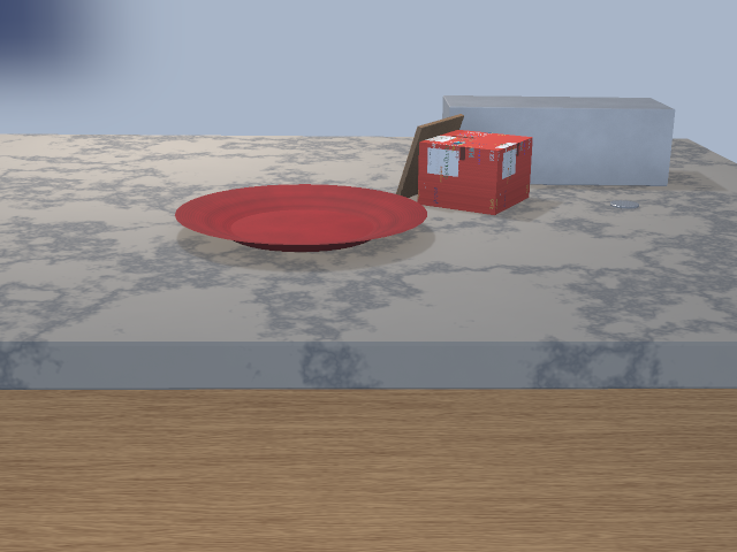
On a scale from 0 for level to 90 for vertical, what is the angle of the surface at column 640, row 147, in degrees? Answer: 90
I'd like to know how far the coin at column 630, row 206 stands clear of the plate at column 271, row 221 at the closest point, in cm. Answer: 19.1
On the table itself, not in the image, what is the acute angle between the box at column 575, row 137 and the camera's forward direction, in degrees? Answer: 90
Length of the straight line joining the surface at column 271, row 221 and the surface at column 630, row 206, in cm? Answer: 32.4
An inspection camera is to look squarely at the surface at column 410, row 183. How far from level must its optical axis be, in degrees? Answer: 17
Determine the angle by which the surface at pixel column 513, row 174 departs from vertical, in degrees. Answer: 0
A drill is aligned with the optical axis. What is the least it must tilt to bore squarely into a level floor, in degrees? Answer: 72
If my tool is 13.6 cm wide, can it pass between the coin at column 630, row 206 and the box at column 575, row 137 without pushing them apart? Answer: No.
